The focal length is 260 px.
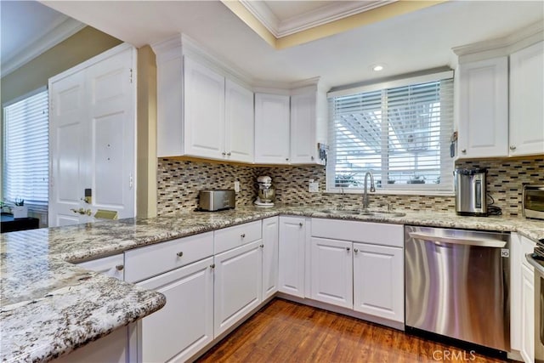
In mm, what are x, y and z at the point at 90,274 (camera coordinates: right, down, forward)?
(-541, 276, 770)

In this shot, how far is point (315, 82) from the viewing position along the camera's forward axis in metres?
2.68

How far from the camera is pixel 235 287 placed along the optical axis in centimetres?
195

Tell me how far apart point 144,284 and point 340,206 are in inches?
81.9

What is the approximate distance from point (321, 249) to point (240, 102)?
159 cm

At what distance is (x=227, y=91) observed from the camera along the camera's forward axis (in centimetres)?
236

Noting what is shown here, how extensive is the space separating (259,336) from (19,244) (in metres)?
1.57

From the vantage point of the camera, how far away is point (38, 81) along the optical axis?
10.3 feet

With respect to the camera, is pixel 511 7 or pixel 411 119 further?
pixel 411 119

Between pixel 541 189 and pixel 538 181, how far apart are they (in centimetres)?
34

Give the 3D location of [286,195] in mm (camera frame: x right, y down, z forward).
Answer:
(173, 178, 3182)

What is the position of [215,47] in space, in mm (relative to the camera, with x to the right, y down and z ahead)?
(-445, -1057, 2033)

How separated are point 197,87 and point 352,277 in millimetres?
1998

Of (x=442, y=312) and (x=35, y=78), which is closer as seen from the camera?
(x=442, y=312)

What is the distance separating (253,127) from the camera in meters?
2.74

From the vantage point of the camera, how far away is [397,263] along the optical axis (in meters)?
2.00

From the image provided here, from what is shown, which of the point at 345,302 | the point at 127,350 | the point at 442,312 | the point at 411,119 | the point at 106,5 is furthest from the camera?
the point at 411,119

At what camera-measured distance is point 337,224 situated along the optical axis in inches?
88.0

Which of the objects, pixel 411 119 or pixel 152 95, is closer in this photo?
pixel 152 95

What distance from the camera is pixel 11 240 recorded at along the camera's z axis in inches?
50.4

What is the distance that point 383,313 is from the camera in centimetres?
205

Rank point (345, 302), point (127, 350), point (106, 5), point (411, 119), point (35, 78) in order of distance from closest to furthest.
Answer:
1. point (127, 350)
2. point (106, 5)
3. point (345, 302)
4. point (411, 119)
5. point (35, 78)

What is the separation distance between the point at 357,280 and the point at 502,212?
4.36ft
